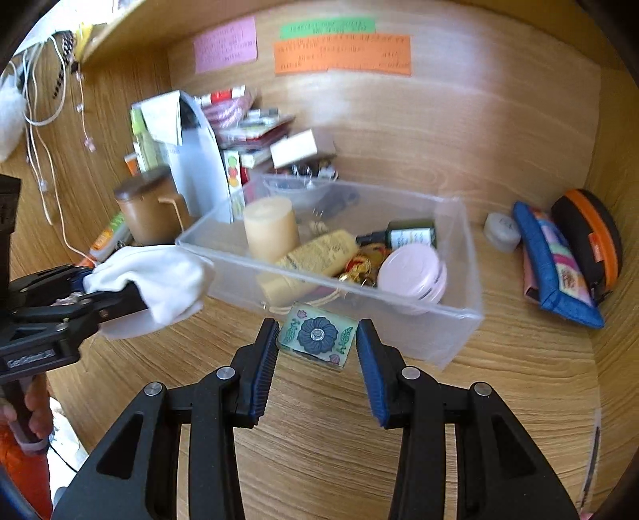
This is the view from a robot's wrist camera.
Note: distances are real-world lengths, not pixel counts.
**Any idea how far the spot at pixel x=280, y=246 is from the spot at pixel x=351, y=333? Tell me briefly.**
Straight line: 6.0in.

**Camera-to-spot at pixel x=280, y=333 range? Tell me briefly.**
4.7in or so.

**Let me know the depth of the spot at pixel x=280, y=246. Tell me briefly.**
9.8in.

